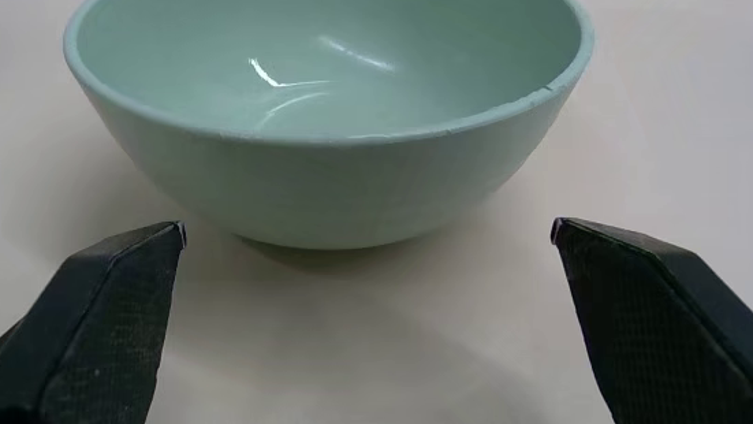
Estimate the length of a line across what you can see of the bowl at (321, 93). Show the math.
Physical span ≈ 9.8 cm
Endpoints: (85, 93), (569, 93)
Span in pixels = 569 - 85 = 484 px
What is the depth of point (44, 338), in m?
0.061
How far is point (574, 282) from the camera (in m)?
0.096
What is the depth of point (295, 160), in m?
0.095
